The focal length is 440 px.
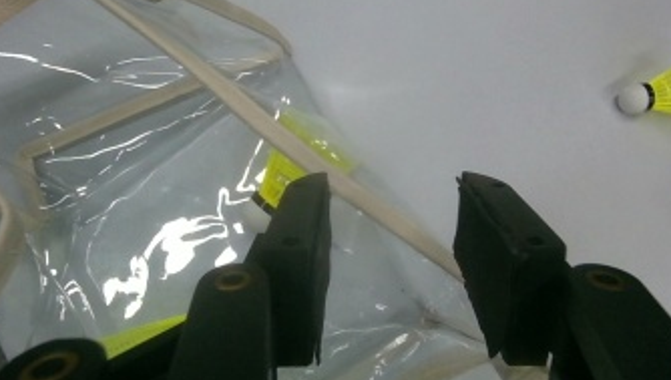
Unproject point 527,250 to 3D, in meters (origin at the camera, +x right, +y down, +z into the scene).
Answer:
(0.032, 0.010, 0.072)

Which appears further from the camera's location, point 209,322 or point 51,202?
point 51,202

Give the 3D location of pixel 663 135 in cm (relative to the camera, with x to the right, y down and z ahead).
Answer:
(31.9, -5.3, 40.7)

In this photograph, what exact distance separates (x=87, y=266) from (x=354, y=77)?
9.42 inches

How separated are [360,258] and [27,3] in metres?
0.259

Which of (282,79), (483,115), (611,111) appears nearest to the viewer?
(282,79)

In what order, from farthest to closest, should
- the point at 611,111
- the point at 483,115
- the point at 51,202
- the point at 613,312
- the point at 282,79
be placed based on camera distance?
the point at 611,111, the point at 483,115, the point at 282,79, the point at 51,202, the point at 613,312

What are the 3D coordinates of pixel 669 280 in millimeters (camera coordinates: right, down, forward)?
(299, 81, 376)

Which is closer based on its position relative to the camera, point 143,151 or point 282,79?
point 143,151

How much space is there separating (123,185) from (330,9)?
0.215m

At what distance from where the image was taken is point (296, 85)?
347 millimetres

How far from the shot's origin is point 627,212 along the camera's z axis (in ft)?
1.255

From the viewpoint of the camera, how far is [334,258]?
324 mm

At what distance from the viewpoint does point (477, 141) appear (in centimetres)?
36.8

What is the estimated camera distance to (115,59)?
321 millimetres

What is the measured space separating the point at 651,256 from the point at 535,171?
13.2 cm

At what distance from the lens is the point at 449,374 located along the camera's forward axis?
0.324 metres

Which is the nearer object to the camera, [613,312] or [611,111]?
[613,312]

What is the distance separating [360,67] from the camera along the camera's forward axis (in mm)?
361

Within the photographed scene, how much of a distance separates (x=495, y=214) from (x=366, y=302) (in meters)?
0.252

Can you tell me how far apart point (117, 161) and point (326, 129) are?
0.152 m

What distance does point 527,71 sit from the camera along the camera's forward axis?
0.392 m

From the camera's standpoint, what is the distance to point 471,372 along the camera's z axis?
32.7 cm
